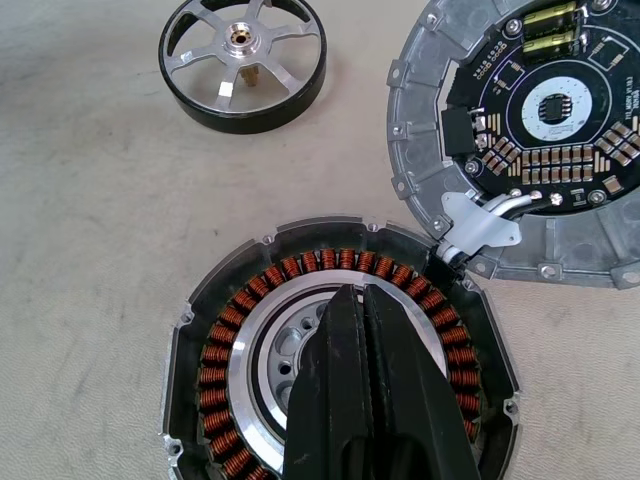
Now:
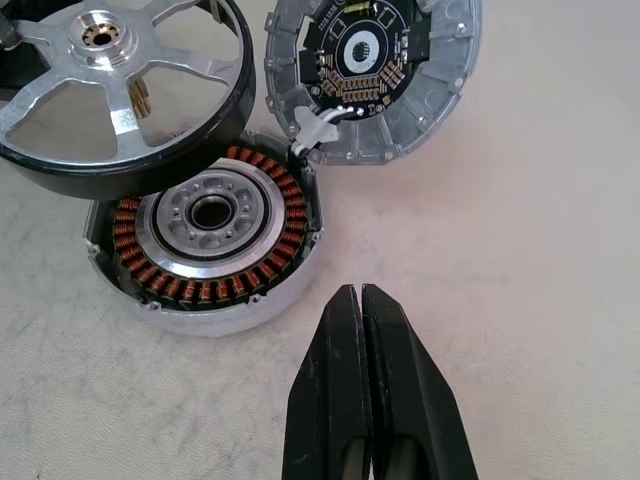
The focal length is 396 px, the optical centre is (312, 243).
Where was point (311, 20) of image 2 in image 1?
[459, 65]
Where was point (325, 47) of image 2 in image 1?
[486, 103]
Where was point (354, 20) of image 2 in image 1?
[541, 61]
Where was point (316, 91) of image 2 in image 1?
[473, 168]
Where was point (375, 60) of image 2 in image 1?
[585, 121]
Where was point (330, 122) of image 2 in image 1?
[506, 217]
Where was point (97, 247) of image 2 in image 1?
[179, 441]
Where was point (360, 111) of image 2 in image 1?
[556, 199]
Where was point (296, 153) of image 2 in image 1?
[446, 259]
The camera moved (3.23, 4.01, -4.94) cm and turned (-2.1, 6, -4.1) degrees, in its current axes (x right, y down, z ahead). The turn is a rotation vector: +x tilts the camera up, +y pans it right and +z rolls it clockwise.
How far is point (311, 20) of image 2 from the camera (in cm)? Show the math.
Match in image 1: (459, 65)
Lens distortion: small
Corrected for the turn = (459, 65) rotated by (2.1, -6, 4.1) degrees = (428, 63)
Shift in x = 428 - 311 = 117 px
Pixels from centre = 428 - 312 = 116 px
Depth = (focal length * move right - pixels from centre * move ahead) / shift = (396 * 3.23 - 116 * (-4.94)) / 117 = (1279.08 - (-573.04)) / 117 = 1852.12 / 117 = 15.8 cm
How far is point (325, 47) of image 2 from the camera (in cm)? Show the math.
Match in image 1: (486, 103)
Lens distortion: small
Corrected for the turn = (486, 103) rotated by (2.1, -6, 4.1) degrees = (450, 104)
Shift in x = 450 - 325 = 125 px
Pixels from centre = 450 - 312 = 138 px
Depth = (focal length * move right - pixels from centre * move ahead) / shift = (396 * 3.23 - 138 * (-4.94)) / 125 = (1279.08 - (-681.72)) / 125 = 1960.8 / 125 = 15.7 cm
